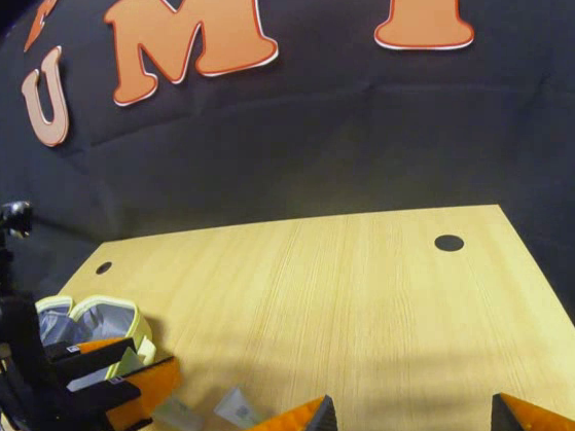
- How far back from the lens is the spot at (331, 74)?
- Around 536 mm
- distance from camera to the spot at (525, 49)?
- Around 408 mm
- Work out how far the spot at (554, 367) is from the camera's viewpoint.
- Around 258 mm
